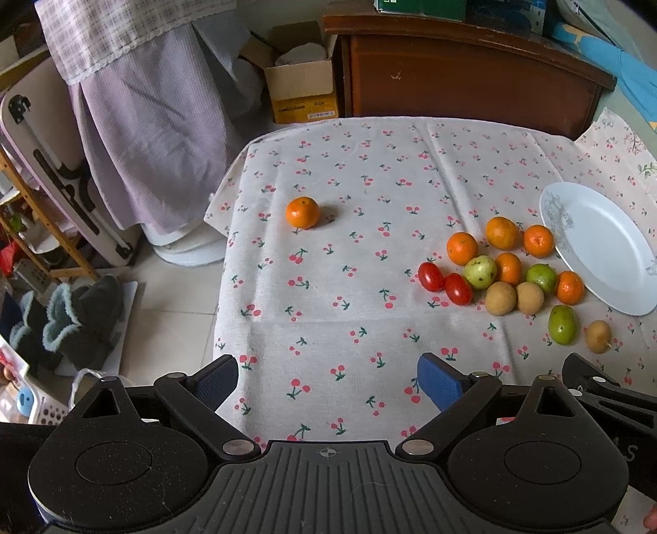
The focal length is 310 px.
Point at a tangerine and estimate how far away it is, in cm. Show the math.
Position in the image: (302, 212)
Endpoints: (285, 213), (320, 213)
Size in the image = 320 - 285 = 35 px
Real size ≈ 3.4 cm
Distance from the camera = focal length · real size / size in the image = 310 · 3.4 / 35 = 30.1 cm
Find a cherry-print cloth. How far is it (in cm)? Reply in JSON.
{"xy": [327, 319], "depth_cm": 24.4}
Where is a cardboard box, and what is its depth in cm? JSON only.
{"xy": [302, 89], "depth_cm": 49.2}
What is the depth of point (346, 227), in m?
0.299
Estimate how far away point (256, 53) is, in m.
0.508
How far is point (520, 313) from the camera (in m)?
0.230
